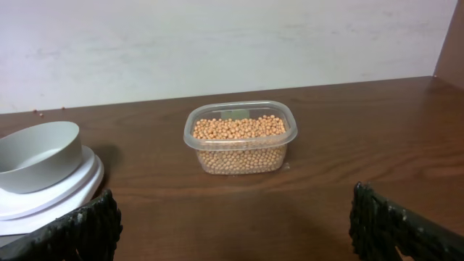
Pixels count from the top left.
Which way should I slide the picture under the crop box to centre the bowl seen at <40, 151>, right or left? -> right
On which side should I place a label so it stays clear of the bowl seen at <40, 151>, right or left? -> right
